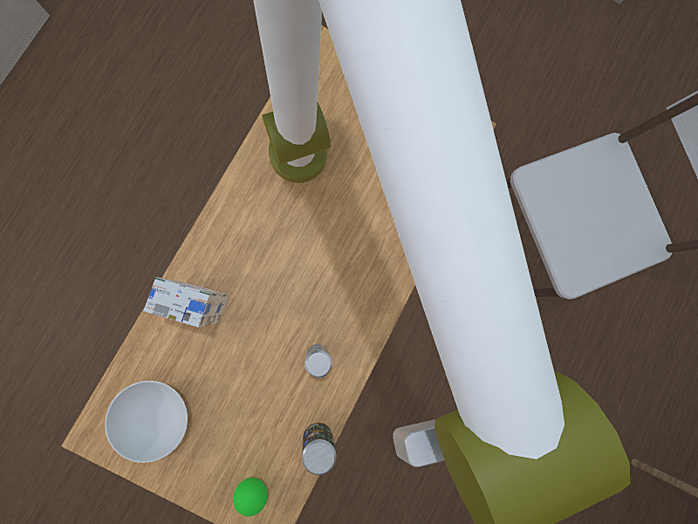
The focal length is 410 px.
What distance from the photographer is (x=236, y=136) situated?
166.7 centimetres

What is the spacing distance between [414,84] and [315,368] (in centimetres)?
64.9

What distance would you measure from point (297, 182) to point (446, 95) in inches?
29.53

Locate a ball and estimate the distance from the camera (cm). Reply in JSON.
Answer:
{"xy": [250, 497], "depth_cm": 81.6}

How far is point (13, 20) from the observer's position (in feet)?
4.973

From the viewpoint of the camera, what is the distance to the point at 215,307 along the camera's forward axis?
816mm

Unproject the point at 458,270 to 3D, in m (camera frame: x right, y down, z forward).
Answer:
(0.068, 0.005, 0.254)

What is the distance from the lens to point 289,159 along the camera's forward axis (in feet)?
2.689

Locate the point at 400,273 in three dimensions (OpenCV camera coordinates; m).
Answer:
(0.120, 0.028, 0.959)

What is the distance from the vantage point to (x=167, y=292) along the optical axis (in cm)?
73.3

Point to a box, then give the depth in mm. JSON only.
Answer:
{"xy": [186, 302], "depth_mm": 735}

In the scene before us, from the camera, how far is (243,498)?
81.5 cm

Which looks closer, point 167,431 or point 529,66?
point 167,431

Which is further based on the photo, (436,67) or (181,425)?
(181,425)

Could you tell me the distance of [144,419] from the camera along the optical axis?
869 millimetres

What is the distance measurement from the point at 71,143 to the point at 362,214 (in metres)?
1.332

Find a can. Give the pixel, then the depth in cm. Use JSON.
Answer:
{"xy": [318, 449], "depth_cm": 78.5}

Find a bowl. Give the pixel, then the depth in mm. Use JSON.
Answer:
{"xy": [146, 421], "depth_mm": 869}

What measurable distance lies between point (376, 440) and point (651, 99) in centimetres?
194.4

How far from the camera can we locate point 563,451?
0.966 ft

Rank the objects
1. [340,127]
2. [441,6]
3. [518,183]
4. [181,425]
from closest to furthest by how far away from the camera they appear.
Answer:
[441,6] < [181,425] < [340,127] < [518,183]
